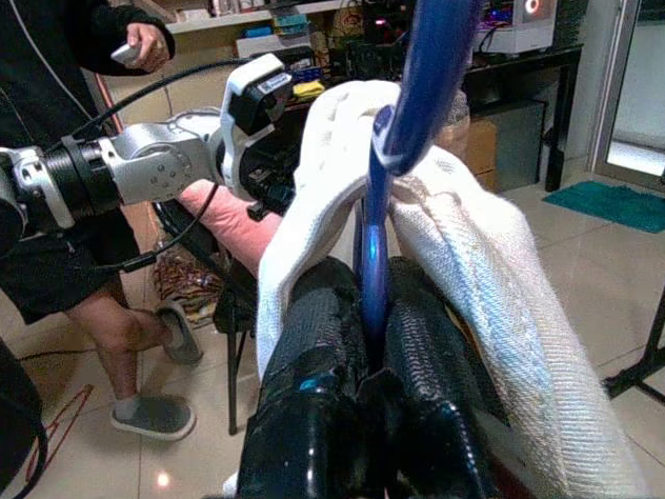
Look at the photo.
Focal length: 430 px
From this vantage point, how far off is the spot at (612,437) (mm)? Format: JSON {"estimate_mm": 70}
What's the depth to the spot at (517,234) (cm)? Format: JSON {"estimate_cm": 9.5}
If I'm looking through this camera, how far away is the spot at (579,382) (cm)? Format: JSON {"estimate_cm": 6.8}
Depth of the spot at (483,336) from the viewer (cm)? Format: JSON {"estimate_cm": 7.0}
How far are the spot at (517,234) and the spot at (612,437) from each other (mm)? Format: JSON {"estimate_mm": 43}
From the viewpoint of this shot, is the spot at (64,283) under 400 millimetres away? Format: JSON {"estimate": false}
